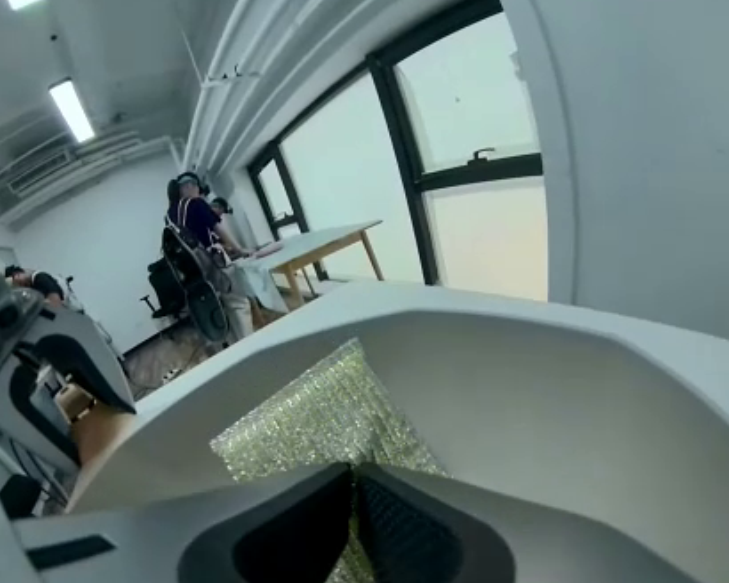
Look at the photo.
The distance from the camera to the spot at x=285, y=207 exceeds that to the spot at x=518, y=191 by 1.9 metres.
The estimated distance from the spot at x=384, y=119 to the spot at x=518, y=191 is 0.9 metres.
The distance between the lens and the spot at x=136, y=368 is 2.7 metres.
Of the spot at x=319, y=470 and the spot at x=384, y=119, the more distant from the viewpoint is the spot at x=384, y=119.
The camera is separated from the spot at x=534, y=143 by 1.1 metres.
